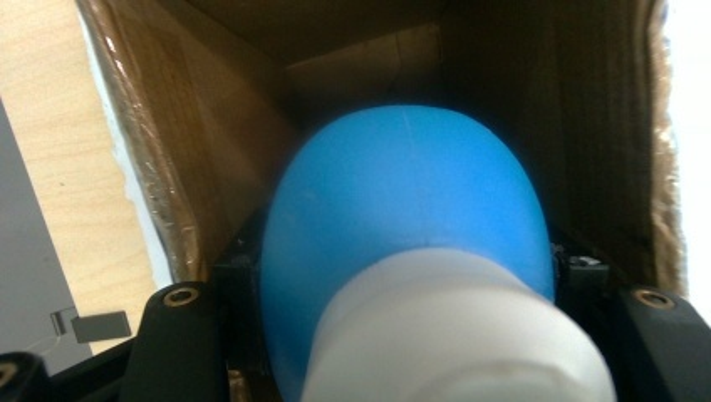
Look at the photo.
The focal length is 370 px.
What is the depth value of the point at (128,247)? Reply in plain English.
The estimated depth of the point at (128,247) from the camera is 27.1 cm.
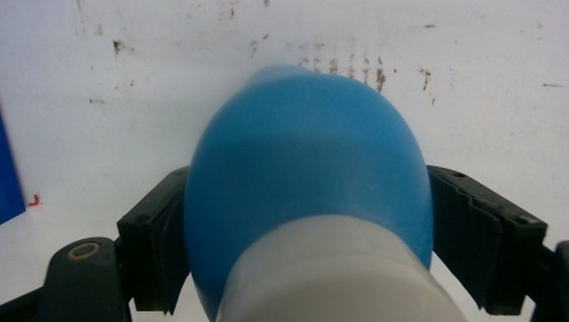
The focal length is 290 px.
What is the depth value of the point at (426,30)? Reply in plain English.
The estimated depth of the point at (426,30) from the camera is 19.9 cm.
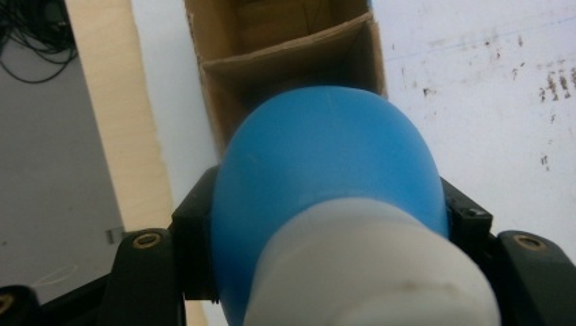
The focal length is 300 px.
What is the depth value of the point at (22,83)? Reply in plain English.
The estimated depth of the point at (22,83) from the camera is 112.6 cm.
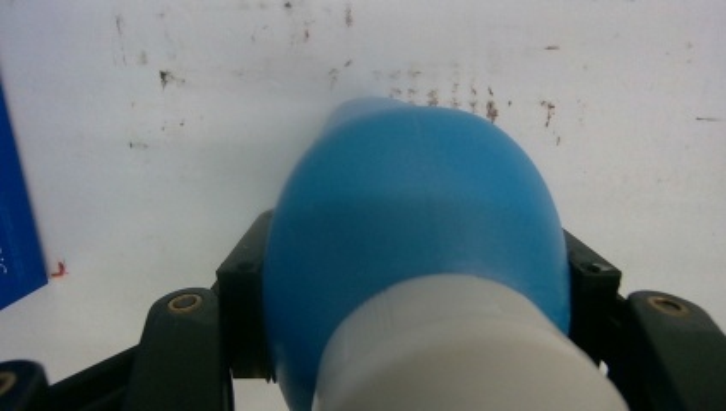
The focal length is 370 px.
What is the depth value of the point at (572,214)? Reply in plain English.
The estimated depth of the point at (572,214) from the camera is 23.0 cm.
